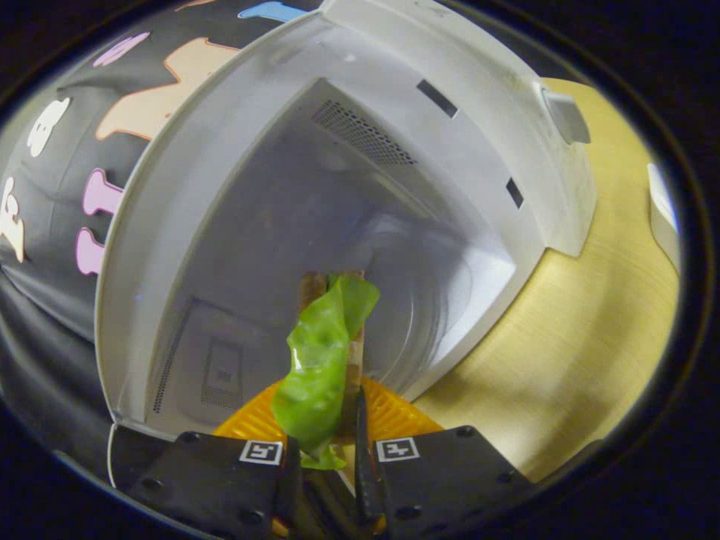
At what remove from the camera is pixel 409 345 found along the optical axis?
202 mm

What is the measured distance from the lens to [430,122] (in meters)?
0.089

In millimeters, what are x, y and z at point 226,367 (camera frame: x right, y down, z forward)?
(-162, 140, 243)

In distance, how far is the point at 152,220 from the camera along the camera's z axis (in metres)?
0.058

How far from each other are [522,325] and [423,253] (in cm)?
13.5

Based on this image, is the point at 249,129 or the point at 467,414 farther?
the point at 467,414

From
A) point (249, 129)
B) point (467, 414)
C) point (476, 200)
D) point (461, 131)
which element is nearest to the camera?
point (249, 129)

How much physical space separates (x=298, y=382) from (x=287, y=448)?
0.034m

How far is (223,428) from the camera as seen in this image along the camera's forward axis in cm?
6.3

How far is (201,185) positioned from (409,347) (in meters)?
0.201

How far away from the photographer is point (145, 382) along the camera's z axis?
0.088m

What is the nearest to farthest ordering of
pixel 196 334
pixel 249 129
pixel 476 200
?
pixel 249 129 → pixel 476 200 → pixel 196 334

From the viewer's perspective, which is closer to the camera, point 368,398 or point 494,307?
point 368,398

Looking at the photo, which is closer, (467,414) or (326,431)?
(326,431)

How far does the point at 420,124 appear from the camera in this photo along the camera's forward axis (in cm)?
9.0

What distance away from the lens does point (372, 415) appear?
88 millimetres

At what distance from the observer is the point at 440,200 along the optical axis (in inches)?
6.18

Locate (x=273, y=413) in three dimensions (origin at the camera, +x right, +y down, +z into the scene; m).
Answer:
(-0.033, 0.067, 0.077)

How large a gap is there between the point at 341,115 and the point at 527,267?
0.183m

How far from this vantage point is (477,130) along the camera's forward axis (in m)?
0.094

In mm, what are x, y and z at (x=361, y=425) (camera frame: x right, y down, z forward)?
(3, 70, 77)

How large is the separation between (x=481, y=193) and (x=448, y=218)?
63 millimetres

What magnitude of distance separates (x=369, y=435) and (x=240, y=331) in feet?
0.999
